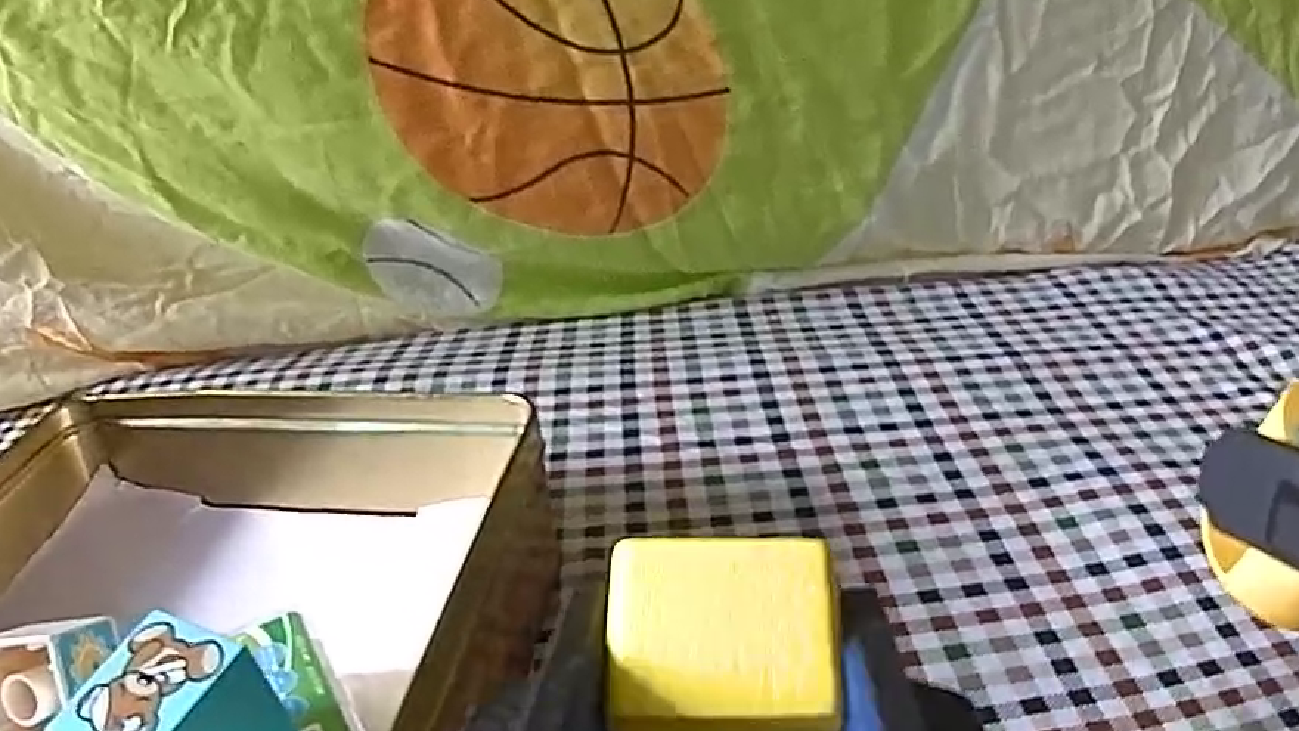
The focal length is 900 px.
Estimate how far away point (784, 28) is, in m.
0.370
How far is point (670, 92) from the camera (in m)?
0.373
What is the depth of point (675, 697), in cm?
10.0
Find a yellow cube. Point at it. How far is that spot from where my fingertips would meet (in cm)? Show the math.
Where the fingertips would meet: pixel (718, 622), depth ≈ 13.1 cm
Yellow cube: pixel (726, 687), depth ≈ 10.1 cm
Forward = object depth - fingertip depth = 10.1 - 13.1 = -3.0 cm
Right of the fingertips ≈ 0.1 cm
Down from the fingertips ≈ 0.0 cm
Total distance = √(forward² + right² + down²) = √((-3.0)² + 0.1² + 0.0²) = 3.0 cm
